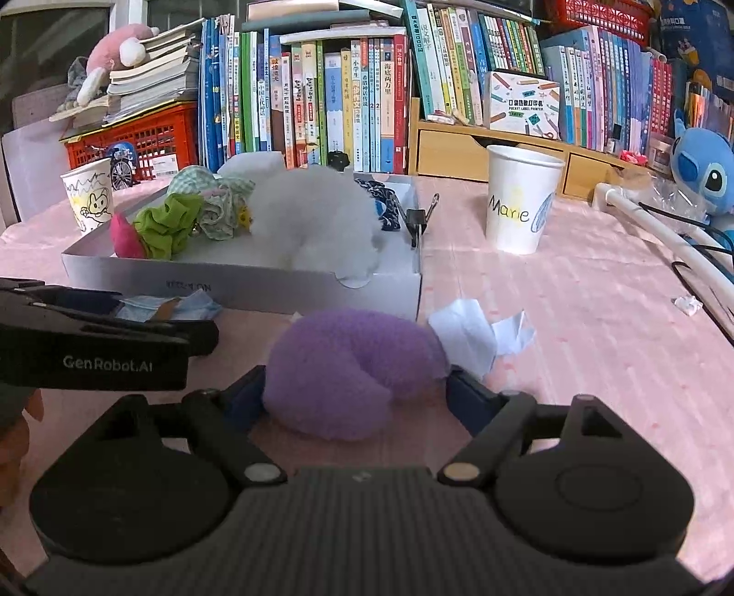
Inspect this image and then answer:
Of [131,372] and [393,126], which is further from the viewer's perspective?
[393,126]

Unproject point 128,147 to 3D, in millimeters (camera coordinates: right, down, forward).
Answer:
(-449, -277, 499)

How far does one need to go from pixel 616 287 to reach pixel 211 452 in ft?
1.031

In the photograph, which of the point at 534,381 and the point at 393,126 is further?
the point at 393,126

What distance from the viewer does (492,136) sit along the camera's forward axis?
1.490 ft

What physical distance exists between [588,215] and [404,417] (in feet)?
1.358

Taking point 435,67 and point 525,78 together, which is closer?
point 525,78

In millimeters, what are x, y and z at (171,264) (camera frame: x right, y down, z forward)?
(-123, -18, 196)

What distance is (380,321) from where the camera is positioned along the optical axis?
13.5cm

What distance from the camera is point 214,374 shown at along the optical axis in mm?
166

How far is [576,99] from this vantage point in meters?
0.402

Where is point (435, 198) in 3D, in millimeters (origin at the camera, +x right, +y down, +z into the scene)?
(86, -111, 391)

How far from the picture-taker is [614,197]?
0.385 m

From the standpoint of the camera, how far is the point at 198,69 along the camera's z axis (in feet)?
1.461

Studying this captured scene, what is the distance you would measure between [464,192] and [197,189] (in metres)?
0.331

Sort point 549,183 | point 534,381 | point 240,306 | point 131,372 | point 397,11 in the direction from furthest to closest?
point 397,11
point 549,183
point 240,306
point 534,381
point 131,372

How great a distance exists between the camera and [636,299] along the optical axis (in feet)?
0.739

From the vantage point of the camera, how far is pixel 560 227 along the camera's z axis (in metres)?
0.343

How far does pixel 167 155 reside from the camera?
508 millimetres

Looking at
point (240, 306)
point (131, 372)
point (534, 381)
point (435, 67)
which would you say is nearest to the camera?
point (131, 372)

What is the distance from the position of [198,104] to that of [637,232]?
2.339ft

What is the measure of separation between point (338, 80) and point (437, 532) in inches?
23.48
